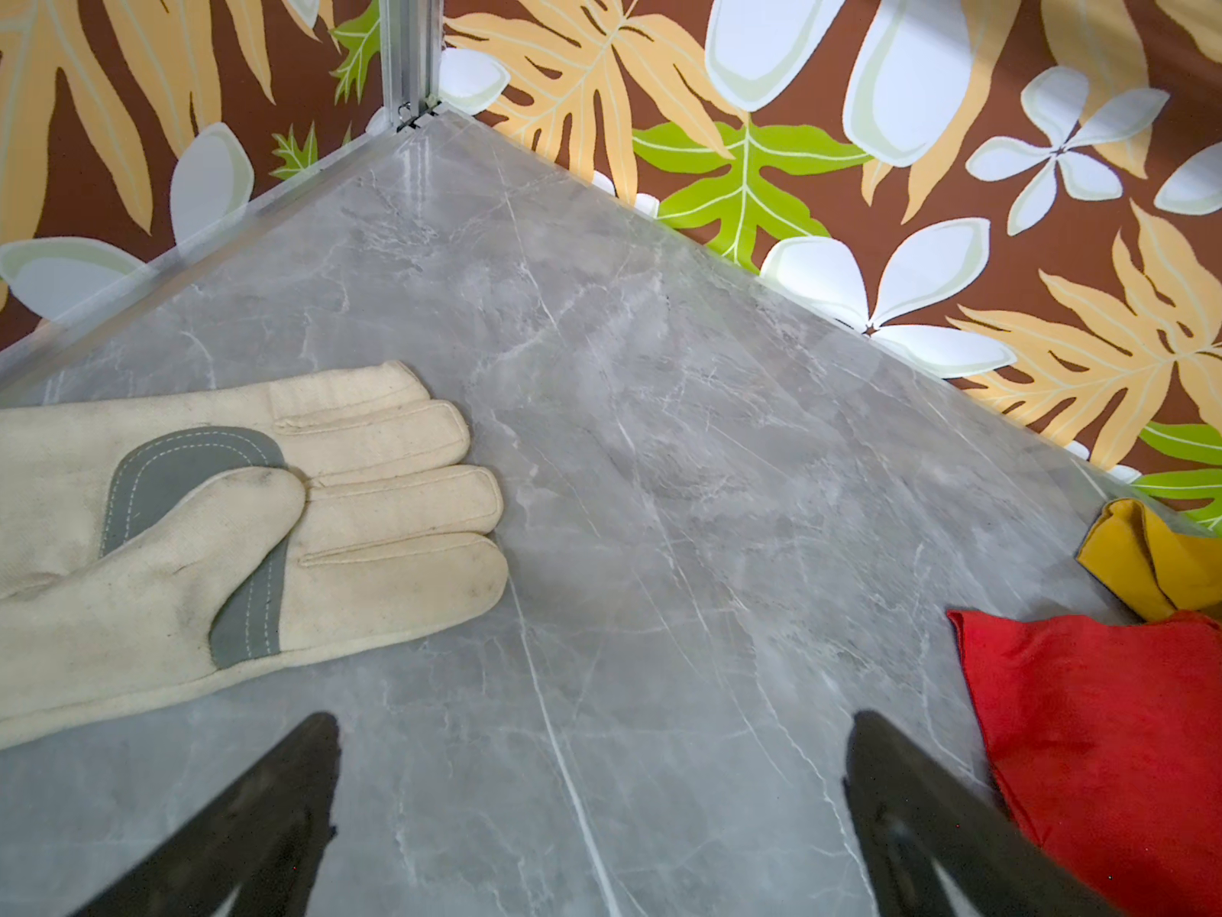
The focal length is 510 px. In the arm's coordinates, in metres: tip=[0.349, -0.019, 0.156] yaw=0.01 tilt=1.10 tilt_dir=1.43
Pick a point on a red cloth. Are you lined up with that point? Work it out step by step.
Red cloth: pixel (1114, 739)
Spot straight below the gripper: (484, 803)
Gap right in the image ≈ 0.314 m
Gap up in the image ≈ 0.024 m
Image right, in the arm's axes = (cos(yaw), sin(yaw)) = (cos(0.01), sin(0.01)) = (1.000, 0.010)
Image up, in the arm's axes = (-sin(yaw), cos(yaw)) = (-0.010, 1.000)
Move = gap right × image right + gap up × image up = 0.314 × (1.000, 0.010) + 0.024 × (-0.010, 1.000) = (0.314, 0.027) m
New position = tip + move = (0.349, -0.019) + (0.314, 0.027) = (0.663, 0.008) m
Length of the move = √(0.314² + 0.027²) = 0.315 m
Lined up (within 0.02 m)? 0.315 ≥ 0.02, so no
